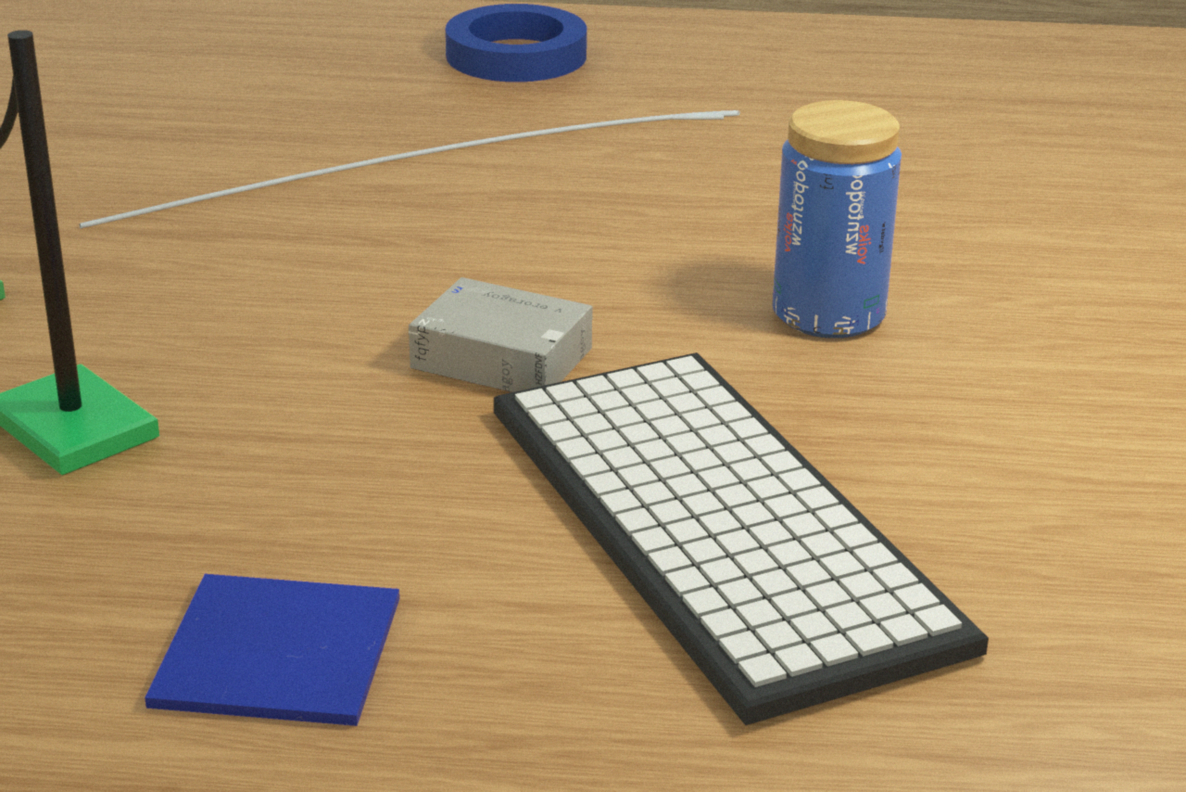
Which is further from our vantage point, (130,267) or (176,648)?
(130,267)

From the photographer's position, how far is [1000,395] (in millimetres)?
1187

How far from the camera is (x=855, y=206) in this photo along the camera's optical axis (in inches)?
46.99

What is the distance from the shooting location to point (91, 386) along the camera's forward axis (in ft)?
3.79

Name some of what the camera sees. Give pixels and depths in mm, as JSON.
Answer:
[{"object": "tile", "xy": [275, 650], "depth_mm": 960}]

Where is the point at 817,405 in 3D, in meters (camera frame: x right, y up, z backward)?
(0.129, -0.006, -1.174)

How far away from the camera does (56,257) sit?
108.3 cm

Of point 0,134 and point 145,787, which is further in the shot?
point 0,134

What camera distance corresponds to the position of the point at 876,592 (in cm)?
98.8

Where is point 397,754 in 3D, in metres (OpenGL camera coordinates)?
(-0.087, -0.159, -0.907)

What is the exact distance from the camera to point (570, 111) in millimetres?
1549

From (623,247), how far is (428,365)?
0.678 ft

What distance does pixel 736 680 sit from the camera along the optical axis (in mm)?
933

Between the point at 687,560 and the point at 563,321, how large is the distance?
23.3 centimetres

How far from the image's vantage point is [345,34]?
1.69m

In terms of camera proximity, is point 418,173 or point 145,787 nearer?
point 145,787

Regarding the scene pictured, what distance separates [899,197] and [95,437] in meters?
0.60

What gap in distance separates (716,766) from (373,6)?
3.308 feet
